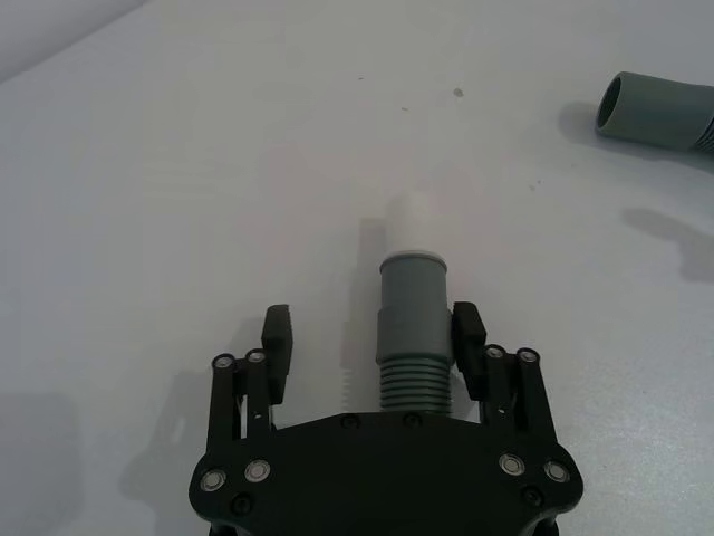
the surface at 383,351/the surface at 532,219 farther from lens = surface at 532,219
measured distance the surface at 532,219 to the surface at 230,412 (m) = 0.148
depth order the surface at 567,438 vs the surface at 230,412 - farther = surface at 567,438
depth excess of the surface at 698,231 over the surface at 348,497 (m) = 0.112
measured depth of the surface at 649,235 (m) = 0.199
